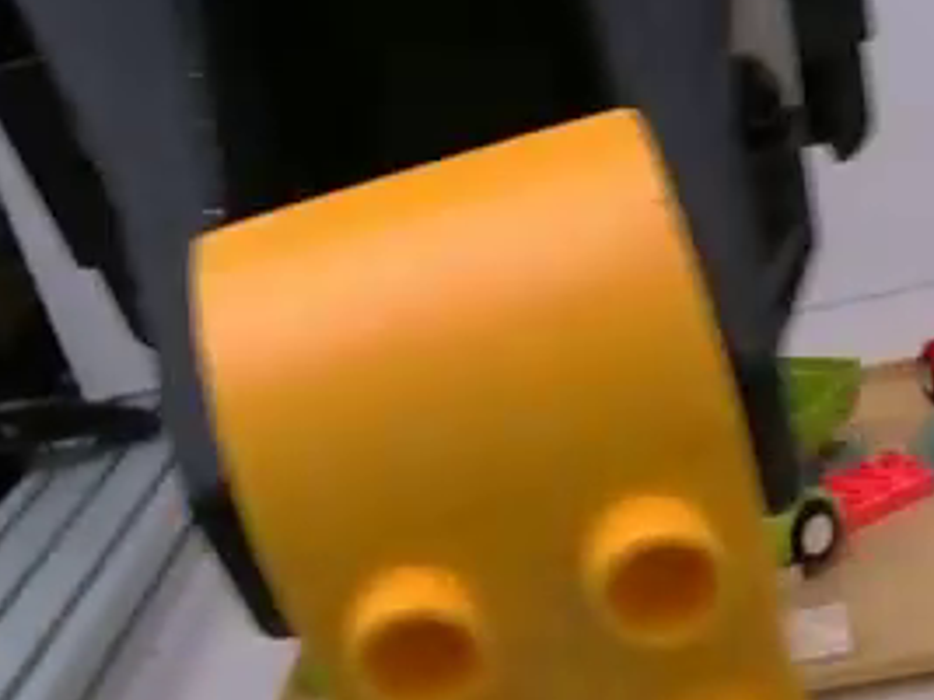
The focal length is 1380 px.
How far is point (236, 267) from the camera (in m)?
0.090
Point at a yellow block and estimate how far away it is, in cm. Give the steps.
Location: (480, 425)
Endpoints: (278, 595), (751, 454)
Size in pixels = √((751 - 278)² + (595 - 454)²) = 494 px
Actual size ≈ 3.1 cm
Distance = focal length × actual size / size in pixels = 1380 × 3.1 / 494 = 8.7 cm
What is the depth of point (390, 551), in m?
0.086
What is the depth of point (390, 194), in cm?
9.2
